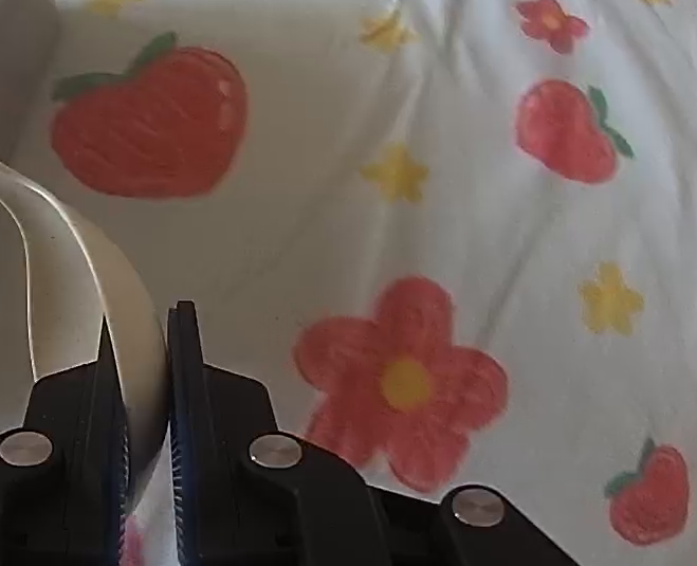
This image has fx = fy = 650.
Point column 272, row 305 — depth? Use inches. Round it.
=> Maybe 8 inches.
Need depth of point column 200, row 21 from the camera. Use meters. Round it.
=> Point column 200, row 21 sits about 0.26 meters away.
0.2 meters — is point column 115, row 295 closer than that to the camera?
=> Yes.
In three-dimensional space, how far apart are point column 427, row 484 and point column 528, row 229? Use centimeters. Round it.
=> The distance is about 10 centimeters.
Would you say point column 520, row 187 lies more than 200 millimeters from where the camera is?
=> Yes.
